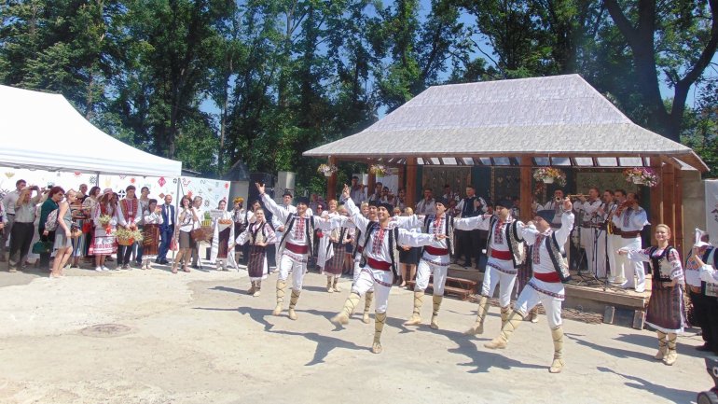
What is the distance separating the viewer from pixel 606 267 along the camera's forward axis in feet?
36.2

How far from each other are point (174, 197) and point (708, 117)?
89.4 ft

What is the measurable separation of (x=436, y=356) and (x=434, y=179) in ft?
37.3

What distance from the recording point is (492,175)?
16219 mm

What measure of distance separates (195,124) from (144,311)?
96.9 ft

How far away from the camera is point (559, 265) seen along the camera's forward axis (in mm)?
6145

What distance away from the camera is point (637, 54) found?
2184 cm

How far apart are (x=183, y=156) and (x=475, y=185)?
88.8ft

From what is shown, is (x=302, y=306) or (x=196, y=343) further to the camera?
(x=302, y=306)

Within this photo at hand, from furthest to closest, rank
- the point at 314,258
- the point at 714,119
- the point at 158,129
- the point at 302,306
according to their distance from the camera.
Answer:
the point at 158,129, the point at 714,119, the point at 314,258, the point at 302,306

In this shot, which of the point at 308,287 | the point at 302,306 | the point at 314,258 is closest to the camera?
the point at 302,306

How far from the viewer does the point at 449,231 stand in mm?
8523

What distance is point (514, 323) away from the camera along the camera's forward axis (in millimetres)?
6387

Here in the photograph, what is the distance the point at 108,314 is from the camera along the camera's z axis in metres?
7.60

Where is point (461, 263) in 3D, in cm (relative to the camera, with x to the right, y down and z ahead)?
(260, 157, 1233)

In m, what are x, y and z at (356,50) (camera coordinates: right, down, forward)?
(-0.14, -8.95, 28.66)

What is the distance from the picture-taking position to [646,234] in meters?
13.9

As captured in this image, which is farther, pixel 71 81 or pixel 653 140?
pixel 71 81

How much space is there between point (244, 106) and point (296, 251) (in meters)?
26.9

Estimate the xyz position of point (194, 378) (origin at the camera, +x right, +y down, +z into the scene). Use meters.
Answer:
(-1.75, 1.87, 5.14)

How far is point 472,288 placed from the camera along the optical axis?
11141mm

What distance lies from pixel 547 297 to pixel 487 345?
1058 mm

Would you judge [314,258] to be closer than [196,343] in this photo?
No
